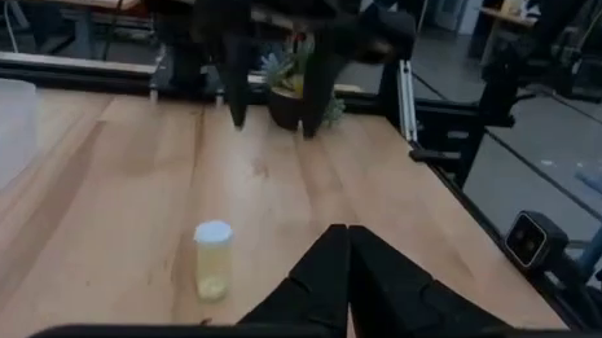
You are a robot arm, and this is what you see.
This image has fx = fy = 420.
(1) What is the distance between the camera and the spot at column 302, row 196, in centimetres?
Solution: Its depth is about 51 cm.
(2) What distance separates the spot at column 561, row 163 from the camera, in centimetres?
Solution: It's about 298 cm away.
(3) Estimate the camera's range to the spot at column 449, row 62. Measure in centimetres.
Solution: About 417 cm.
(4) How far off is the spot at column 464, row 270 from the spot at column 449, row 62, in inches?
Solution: Just about 163 in.
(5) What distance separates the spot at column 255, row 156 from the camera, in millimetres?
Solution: About 590 mm from the camera.
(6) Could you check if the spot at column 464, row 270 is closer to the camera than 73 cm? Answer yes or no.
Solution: yes
